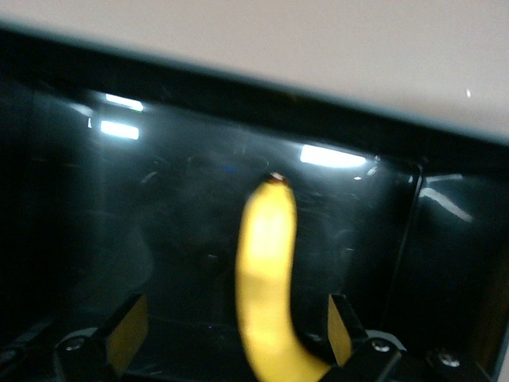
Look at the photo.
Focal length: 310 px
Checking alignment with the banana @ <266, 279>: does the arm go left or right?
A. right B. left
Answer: A.
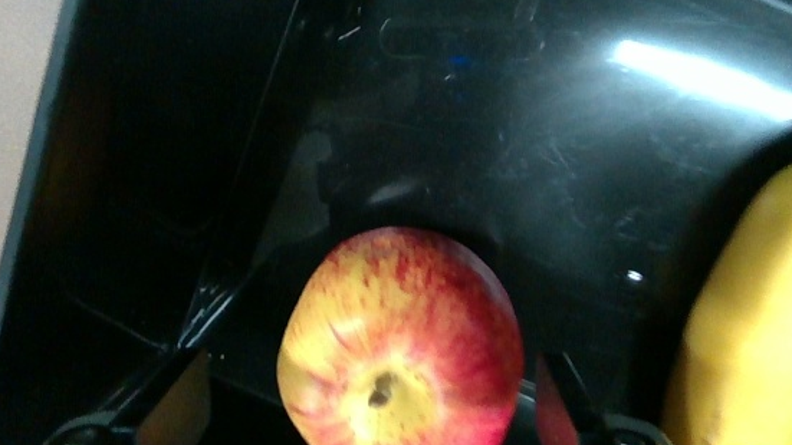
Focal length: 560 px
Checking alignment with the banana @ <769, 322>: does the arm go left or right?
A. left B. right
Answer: B.
